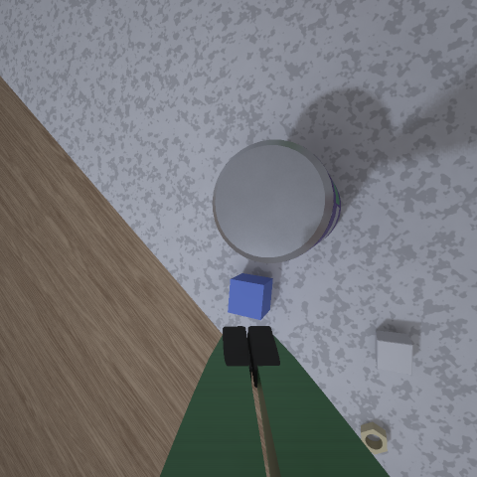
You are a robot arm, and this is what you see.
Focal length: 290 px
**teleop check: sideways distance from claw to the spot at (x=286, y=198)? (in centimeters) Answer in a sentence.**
The off-center distance of the spot at (x=286, y=198) from the gripper centerline is 2.7 centimetres to the right.

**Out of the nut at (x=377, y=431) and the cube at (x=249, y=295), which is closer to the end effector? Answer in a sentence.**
In the comparison of the nut at (x=377, y=431) and the cube at (x=249, y=295), the gripper's nearest is the cube.

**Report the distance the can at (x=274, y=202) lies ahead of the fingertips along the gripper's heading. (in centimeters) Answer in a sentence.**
In the gripper's forward direction, the gap from the tips to the can at (x=274, y=202) measures 6.8 centimetres.

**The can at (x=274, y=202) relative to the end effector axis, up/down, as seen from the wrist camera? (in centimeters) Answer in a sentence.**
From the hand camera's perspective, the can at (x=274, y=202) is offset from the gripper centerline by 4.2 centimetres up.

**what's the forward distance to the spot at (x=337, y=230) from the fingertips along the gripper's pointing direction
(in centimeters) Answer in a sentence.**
The spot at (x=337, y=230) lies ahead of the gripper tips, along the gripper axis, by 14.9 centimetres.

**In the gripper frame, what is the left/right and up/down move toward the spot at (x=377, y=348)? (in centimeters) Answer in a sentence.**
To aim the arm at the spot at (x=377, y=348), jog it 11.4 centimetres to the right and 7.9 centimetres down.

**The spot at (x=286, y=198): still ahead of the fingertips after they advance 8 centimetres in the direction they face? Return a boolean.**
False

